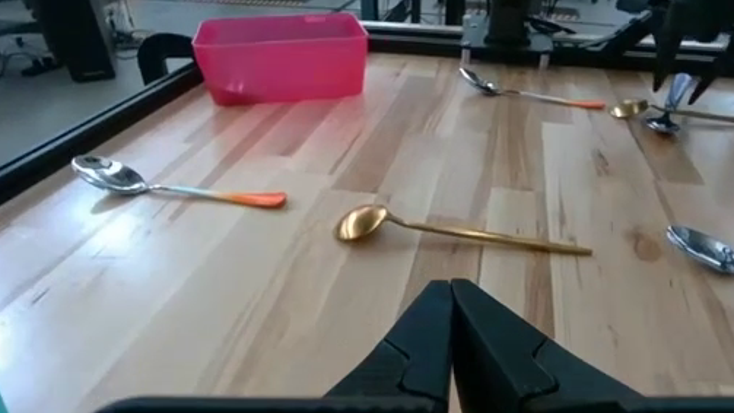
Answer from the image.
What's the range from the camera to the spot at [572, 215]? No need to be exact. 34 cm
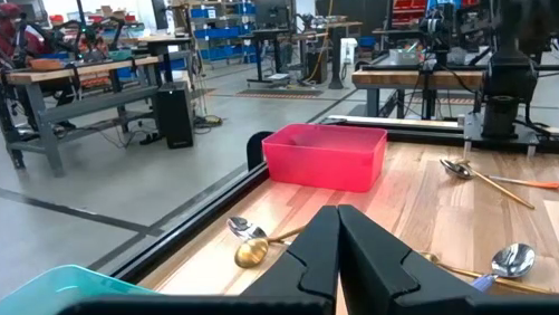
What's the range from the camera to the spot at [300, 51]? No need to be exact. 587 cm
